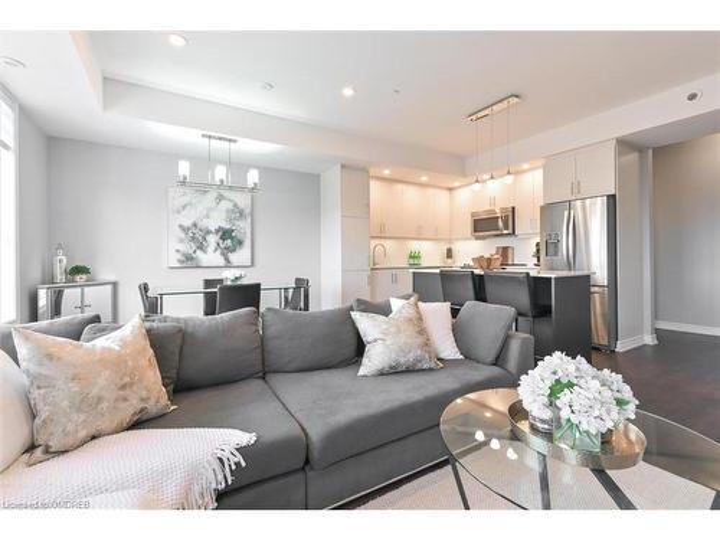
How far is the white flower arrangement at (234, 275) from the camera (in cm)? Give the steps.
Opposite edges: (221, 277), (246, 275)
Physical size ≈ 27.7 cm
Size in pixels = √((246 - 221)² + (277 - 275)²) = 25 px
Focal length ≈ 330 px
Distance = focal length · physical size / size in pixels = 330 · 27.7 / 25 = 365.6 cm
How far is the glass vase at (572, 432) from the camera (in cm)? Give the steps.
Opposite edges: (552, 425), (601, 448)
Physical size ≈ 18.0 cm
Size in pixels = √((601 - 552)² + (448 - 425)²) = 54 px
Distance = focal length · physical size / size in pixels = 330 · 18.0 / 54 = 110.0 cm
